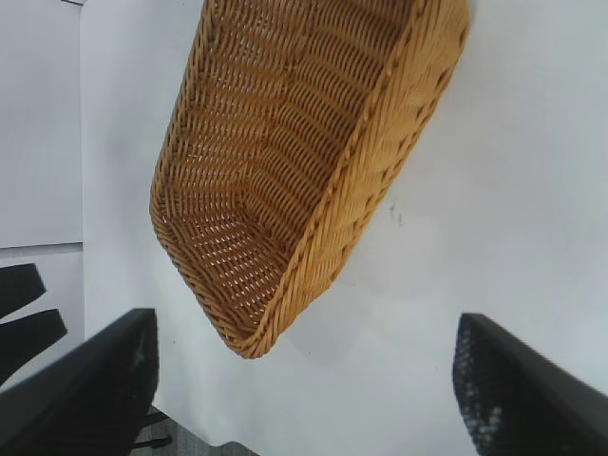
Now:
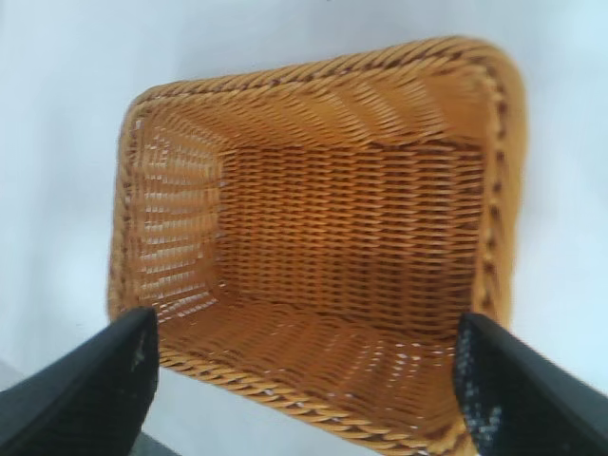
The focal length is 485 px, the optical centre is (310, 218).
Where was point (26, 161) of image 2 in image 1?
[114, 192]
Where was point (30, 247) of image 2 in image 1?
[123, 272]
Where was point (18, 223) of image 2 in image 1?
[111, 251]
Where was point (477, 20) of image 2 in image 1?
out of view
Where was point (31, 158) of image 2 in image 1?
[118, 188]
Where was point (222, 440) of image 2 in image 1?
out of view
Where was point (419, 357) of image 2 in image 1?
hidden
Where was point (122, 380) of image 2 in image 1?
on the gripper
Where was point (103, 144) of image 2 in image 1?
hidden
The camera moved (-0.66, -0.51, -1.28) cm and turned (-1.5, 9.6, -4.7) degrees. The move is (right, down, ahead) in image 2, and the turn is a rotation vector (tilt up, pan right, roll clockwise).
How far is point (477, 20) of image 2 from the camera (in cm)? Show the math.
Match in image 1: out of view, so can't triangulate
Depth ≈ 29.1 cm
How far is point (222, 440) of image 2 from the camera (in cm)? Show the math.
Match in image 1: out of view, so can't triangulate
Depth ≈ 41.6 cm
